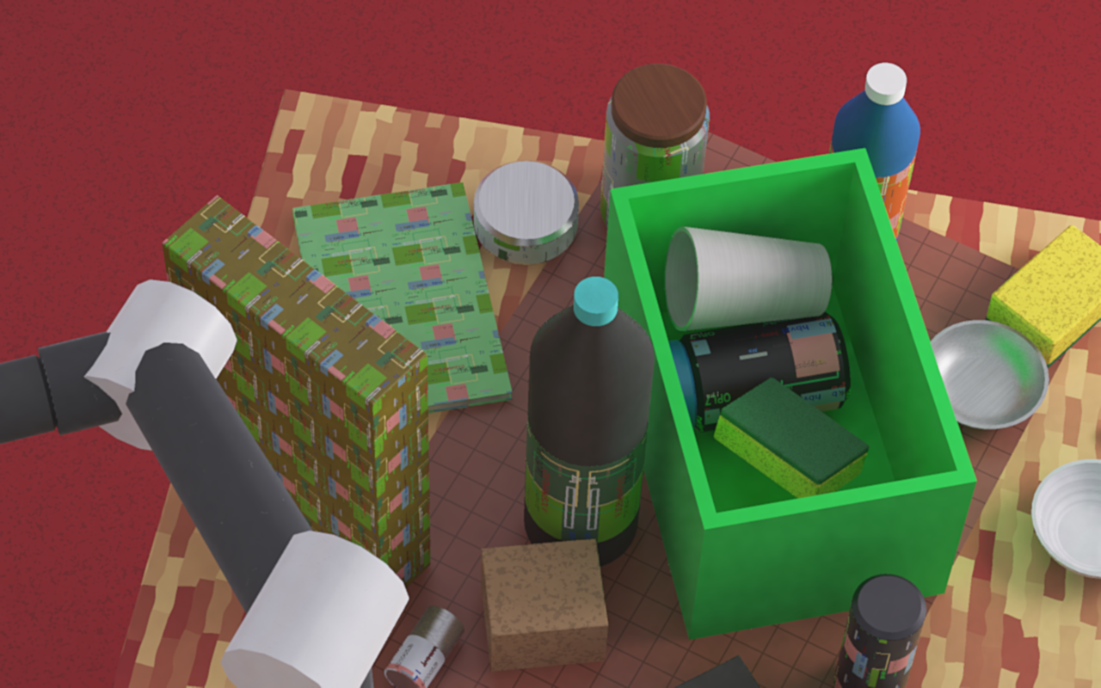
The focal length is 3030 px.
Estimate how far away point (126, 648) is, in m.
2.259
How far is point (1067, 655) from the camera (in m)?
2.276
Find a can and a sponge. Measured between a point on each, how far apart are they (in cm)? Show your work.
Can: pixel (525, 212), depth ≈ 244.0 cm
Sponge: pixel (790, 440), depth ≈ 225.4 cm
Offset across the image ≈ 26.7 cm
Depth offset = 244.0 − 225.4 = 18.6 cm
Straight-line distance = √(offset across the image² + depth offset²) = √(26.7² + 18.6²) = 32.5 cm
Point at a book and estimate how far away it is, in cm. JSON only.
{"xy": [416, 282], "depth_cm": 242.9}
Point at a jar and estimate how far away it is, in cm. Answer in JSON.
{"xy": [759, 359], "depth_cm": 231.8}
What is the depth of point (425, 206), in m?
2.470
